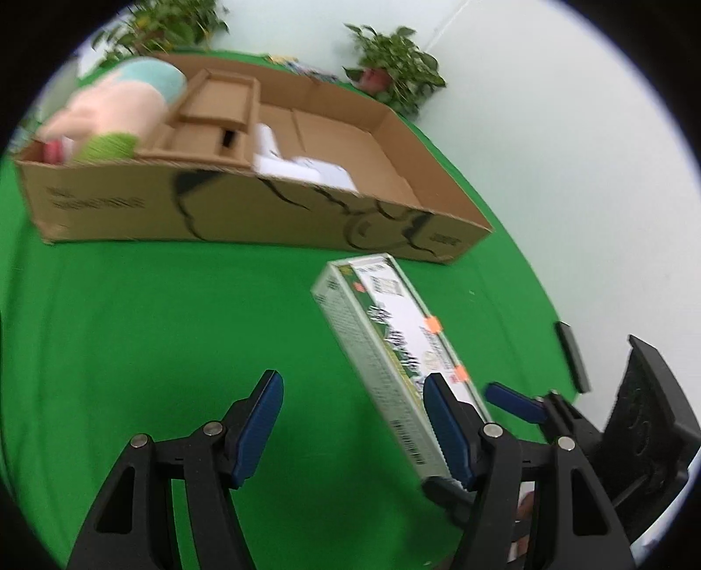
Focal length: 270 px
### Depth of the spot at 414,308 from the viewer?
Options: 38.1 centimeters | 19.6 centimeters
19.6 centimeters

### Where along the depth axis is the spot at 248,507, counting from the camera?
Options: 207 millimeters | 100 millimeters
100 millimeters

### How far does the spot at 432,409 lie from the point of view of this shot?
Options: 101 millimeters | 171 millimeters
101 millimeters

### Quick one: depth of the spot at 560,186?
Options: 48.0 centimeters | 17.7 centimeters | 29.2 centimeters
48.0 centimeters

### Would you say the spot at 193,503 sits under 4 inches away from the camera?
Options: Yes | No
Yes

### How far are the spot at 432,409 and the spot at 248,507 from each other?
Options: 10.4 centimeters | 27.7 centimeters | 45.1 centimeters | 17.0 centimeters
10.4 centimeters

